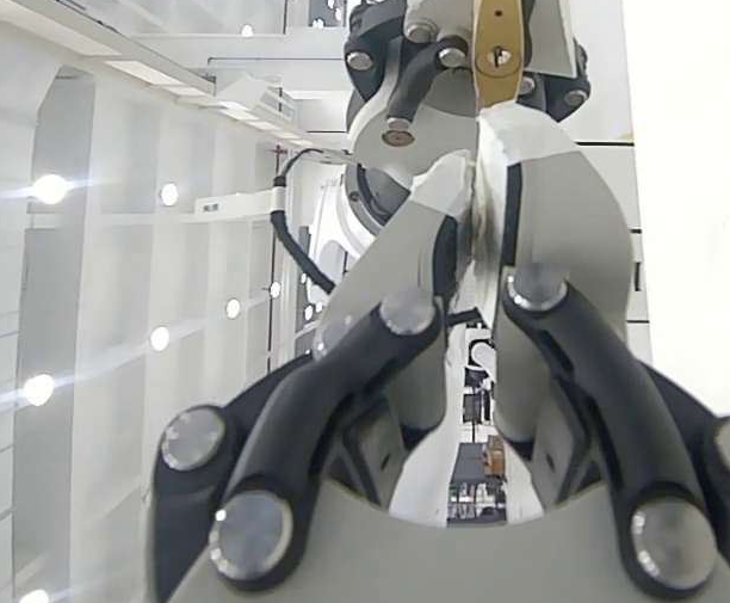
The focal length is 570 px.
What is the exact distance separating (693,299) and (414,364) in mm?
505

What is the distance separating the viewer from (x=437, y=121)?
0.208 metres

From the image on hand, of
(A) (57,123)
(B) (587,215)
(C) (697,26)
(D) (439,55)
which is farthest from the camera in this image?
(A) (57,123)

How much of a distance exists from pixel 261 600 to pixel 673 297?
1.891 feet

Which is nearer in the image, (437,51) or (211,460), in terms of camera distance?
(211,460)

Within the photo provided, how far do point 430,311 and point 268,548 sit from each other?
0.044 m

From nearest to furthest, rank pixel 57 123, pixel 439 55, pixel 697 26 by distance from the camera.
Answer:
1. pixel 439 55
2. pixel 697 26
3. pixel 57 123

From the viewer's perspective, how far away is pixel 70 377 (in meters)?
5.170

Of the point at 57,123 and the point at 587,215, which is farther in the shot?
the point at 57,123

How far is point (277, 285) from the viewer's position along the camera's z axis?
793.9 cm

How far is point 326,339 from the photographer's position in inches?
4.06

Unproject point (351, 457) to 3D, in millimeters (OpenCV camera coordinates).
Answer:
(-1, 23, 98)

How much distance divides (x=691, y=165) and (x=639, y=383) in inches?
19.57

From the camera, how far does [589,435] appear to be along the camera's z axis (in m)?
0.089

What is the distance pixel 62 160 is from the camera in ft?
15.640

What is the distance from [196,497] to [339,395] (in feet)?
0.077

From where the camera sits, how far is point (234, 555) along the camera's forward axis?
80 mm

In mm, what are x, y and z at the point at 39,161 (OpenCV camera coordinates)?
(-2547, -1085, 4636)

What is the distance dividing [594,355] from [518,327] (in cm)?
1.5

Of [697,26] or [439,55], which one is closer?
[439,55]

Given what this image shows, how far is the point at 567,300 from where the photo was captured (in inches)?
3.89

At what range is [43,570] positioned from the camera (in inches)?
208.78

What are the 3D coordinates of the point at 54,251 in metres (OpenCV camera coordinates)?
(-2.464, -0.411, 4.886)
